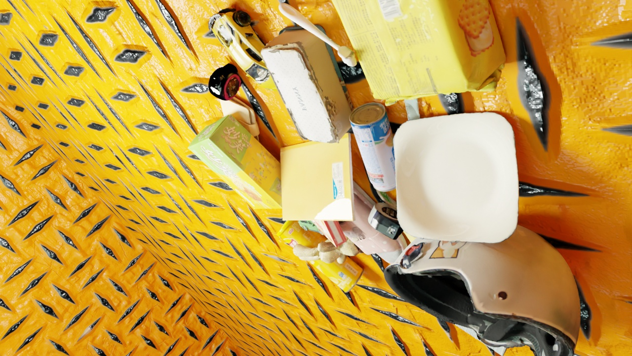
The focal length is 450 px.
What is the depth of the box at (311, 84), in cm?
66.6
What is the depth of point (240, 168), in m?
0.91
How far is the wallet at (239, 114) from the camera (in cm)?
90.4
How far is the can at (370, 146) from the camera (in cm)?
67.9
